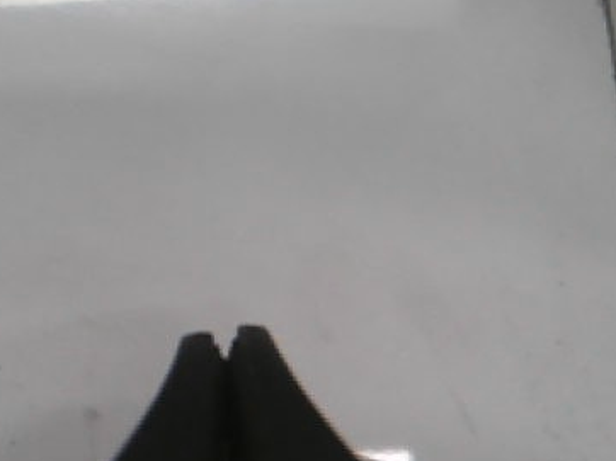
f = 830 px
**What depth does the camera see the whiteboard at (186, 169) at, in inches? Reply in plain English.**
The whiteboard at (186, 169) sits 6.2 inches from the camera.

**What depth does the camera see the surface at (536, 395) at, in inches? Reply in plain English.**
The surface at (536, 395) sits 6.1 inches from the camera.

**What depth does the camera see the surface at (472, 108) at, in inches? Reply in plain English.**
The surface at (472, 108) sits 6.5 inches from the camera.

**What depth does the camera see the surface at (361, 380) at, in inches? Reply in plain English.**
The surface at (361, 380) sits 6.1 inches from the camera.

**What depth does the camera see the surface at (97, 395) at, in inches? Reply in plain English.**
The surface at (97, 395) sits 6.0 inches from the camera.

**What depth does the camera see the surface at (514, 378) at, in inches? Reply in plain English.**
The surface at (514, 378) sits 6.1 inches from the camera.

